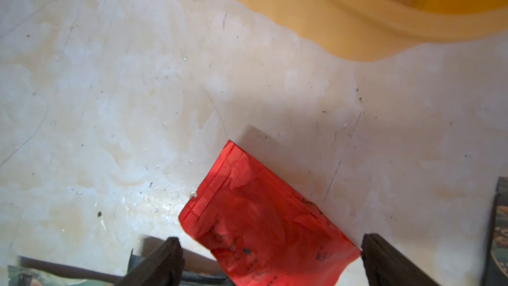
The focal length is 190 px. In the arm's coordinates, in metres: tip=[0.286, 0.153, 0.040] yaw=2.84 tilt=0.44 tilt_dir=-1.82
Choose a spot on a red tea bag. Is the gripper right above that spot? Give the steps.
Red tea bag: at (283, 253)
Where the gripper would land: (271, 244)
Gap right in the picture ≈ 0.006 m
Gap up in the picture ≈ -0.005 m
Picture right, in the arm's axes = (cos(yaw), sin(yaw)) = (cos(2.84), sin(2.84)) = (-0.955, 0.297)
Picture up, in the arm's axes = (-sin(yaw), cos(yaw)) = (-0.297, -0.955)
Move = gap right * picture right + gap up * picture up = 0.006 * (-0.955, 0.297) + (-0.005) * (-0.297, -0.955) = (-0.004, 0.007) m
Target = tip + move = (0.286, 0.153) + (-0.004, 0.007) = (0.282, 0.160) m
Distance to move = sqrt((-0.004)^2 + 0.007^2) = 0.008 m
Lined up (within 0.02 m)? 0.008 < 0.02, so yes
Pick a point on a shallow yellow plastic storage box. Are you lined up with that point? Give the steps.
Shallow yellow plastic storage box: at (370, 10)
Where the gripper would land: (271, 244)
Gap right in the picture ≈ 0.029 m
Gap up in the picture ≈ 0.086 m
Picture right, in the arm's axes = (cos(yaw), sin(yaw)) = (cos(2.84), sin(2.84)) = (-0.955, 0.297)
Picture up, in the arm's axes = (-sin(yaw), cos(yaw)) = (-0.297, -0.955)
Move = gap right * picture right + gap up * picture up = 0.029 * (-0.955, 0.297) + 0.086 * (-0.297, -0.955) = (-0.053, -0.074) m
Target = tip + move = (0.286, 0.153) + (-0.053, -0.074) = (0.233, 0.079) m
Distance to move = sqrt((-0.053)^2 + (-0.074)^2) = 0.091 m
Lined up (within 0.02 m)? 0.091 >= 0.02, so no
